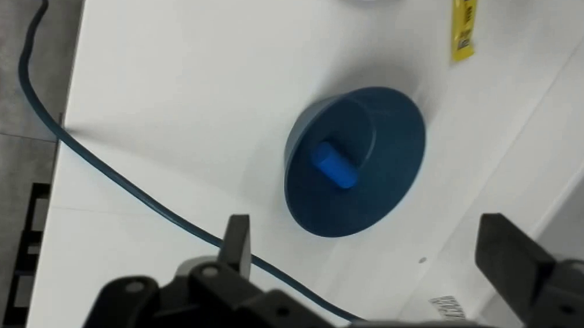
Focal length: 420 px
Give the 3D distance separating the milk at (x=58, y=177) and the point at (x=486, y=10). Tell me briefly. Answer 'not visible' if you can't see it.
not visible
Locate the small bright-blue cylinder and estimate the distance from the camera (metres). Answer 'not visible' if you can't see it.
(x=335, y=164), 0.495 metres
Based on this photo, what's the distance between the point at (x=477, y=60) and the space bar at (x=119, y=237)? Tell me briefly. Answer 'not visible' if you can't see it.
not visible
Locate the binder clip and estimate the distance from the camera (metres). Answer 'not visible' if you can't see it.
not visible
